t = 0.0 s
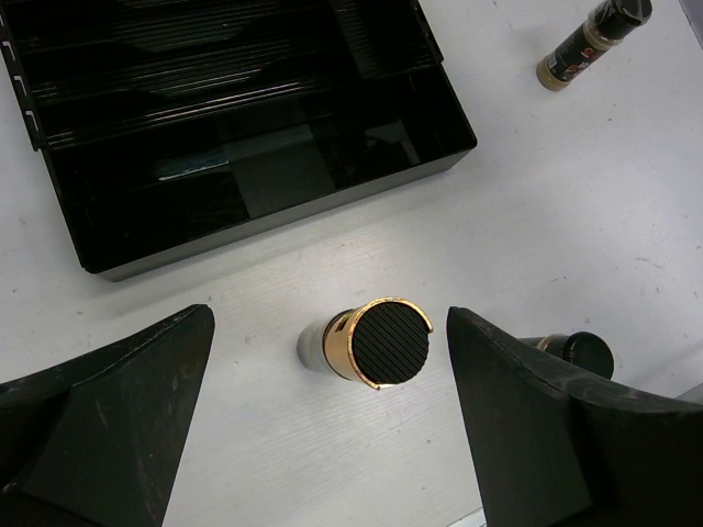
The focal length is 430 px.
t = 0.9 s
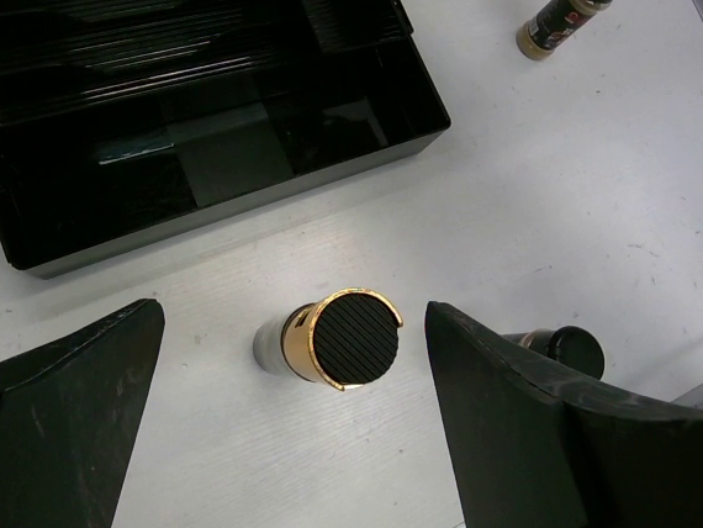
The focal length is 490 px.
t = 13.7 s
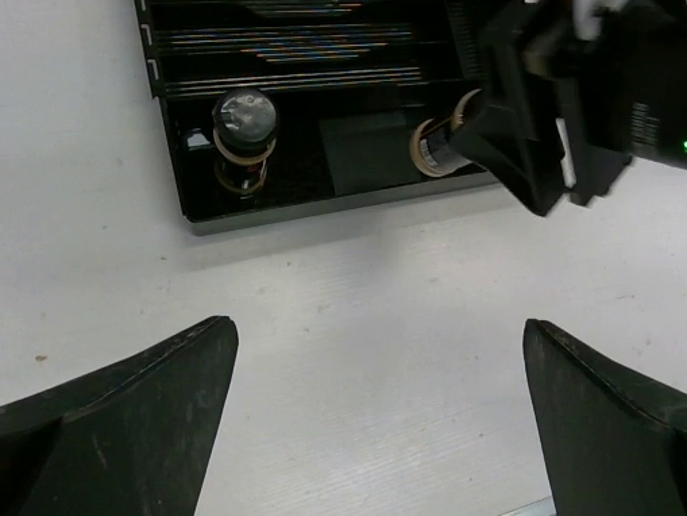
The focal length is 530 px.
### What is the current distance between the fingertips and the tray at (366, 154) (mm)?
Right now, the tray at (366, 154) is 337 mm from the gripper tips.

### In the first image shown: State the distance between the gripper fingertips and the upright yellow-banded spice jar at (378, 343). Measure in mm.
The distance from the fingertips to the upright yellow-banded spice jar at (378, 343) is 54 mm.

